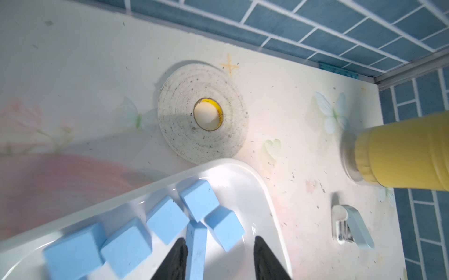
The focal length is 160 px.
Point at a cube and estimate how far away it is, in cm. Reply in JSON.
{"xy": [74, 259], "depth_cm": 12.1}
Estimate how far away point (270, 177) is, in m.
0.241
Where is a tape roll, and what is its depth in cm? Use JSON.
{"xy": [198, 83], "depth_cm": 20.6}
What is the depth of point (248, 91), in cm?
24.1
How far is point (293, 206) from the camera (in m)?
0.255
